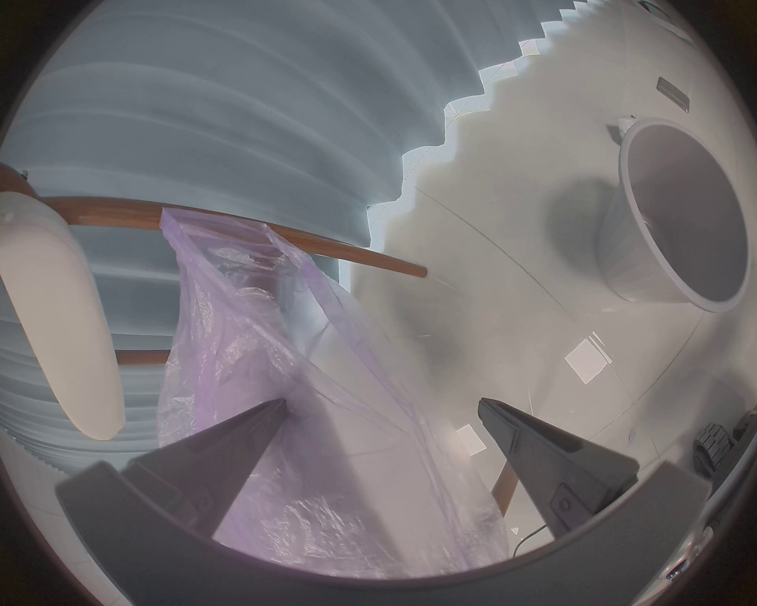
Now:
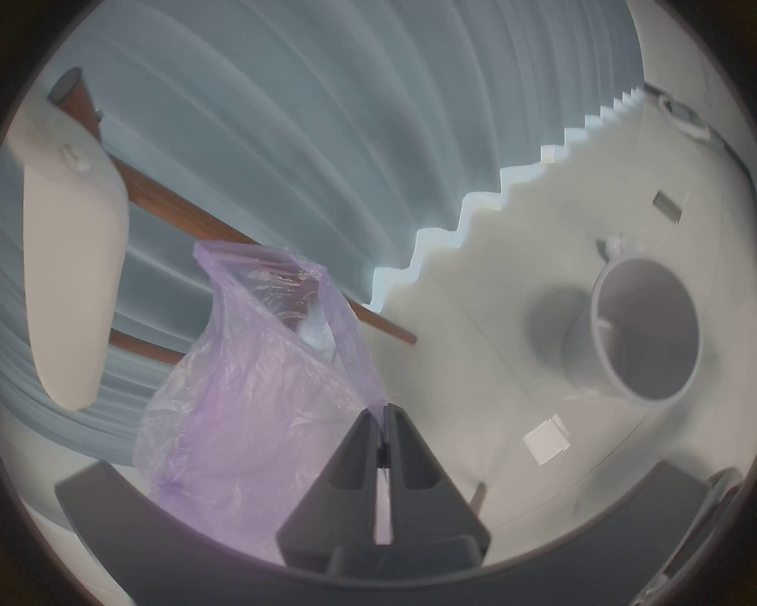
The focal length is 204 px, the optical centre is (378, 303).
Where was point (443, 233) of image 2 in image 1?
[431, 150]
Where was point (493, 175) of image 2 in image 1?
[471, 78]
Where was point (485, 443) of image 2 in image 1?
[524, 372]
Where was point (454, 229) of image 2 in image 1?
[442, 142]
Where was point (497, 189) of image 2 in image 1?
[480, 91]
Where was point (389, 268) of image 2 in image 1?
[381, 202]
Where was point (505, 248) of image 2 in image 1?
[505, 149]
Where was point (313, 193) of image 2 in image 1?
[271, 147]
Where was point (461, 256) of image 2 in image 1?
[457, 169]
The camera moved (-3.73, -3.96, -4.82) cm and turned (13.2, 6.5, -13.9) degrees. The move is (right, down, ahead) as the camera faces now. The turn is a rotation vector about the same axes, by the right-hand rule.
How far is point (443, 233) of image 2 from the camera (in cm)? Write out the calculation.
Same point in image 1: (431, 150)
Lens distortion: too large to triangulate
Depth by eye: about 66.5 cm
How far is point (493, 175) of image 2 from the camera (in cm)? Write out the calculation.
Same point in image 1: (471, 78)
Lens distortion: too large to triangulate
Depth by eye: about 52.5 cm
